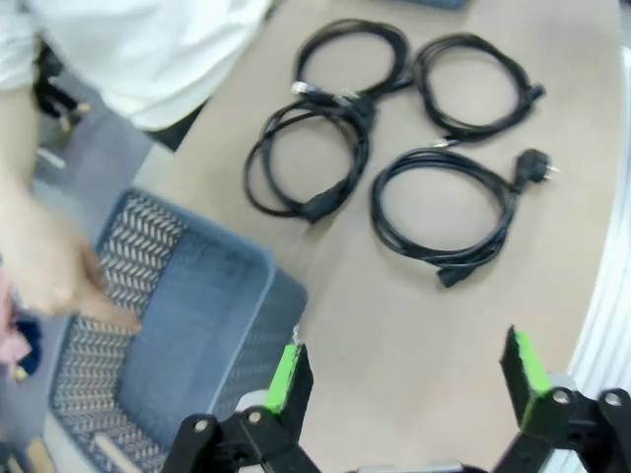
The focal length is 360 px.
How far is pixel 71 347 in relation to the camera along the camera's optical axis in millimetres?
346

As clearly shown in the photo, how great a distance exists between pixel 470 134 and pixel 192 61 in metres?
0.413

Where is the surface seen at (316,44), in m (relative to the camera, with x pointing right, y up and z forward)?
(0.001, 0.304, 0.493)

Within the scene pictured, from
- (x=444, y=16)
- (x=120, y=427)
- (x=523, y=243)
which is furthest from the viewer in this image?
(x=444, y=16)

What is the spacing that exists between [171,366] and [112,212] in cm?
20.8

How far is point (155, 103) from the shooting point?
1.657 feet

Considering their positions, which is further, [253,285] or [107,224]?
[253,285]

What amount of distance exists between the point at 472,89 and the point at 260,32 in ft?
1.230

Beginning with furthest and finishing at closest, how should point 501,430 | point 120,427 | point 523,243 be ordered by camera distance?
point 120,427 > point 523,243 > point 501,430

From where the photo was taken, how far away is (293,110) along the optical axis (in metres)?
0.475

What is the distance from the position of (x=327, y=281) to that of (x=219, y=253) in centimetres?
14.5

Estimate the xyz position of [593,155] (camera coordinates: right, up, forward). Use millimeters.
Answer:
(346, 109, 342)

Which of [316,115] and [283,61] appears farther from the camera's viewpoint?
[283,61]

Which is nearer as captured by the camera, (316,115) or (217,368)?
(217,368)

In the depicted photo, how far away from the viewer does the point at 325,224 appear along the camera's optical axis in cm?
41.4

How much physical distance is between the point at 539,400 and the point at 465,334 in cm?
27.4

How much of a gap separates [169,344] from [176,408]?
85mm

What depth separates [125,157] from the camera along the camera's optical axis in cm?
187.5

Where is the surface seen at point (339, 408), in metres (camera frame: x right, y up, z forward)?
(0.025, -0.178, 0.355)

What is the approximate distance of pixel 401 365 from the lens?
350mm

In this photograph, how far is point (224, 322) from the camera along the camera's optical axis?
1.356ft

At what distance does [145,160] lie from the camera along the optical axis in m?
1.812

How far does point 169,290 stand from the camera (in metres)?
0.446
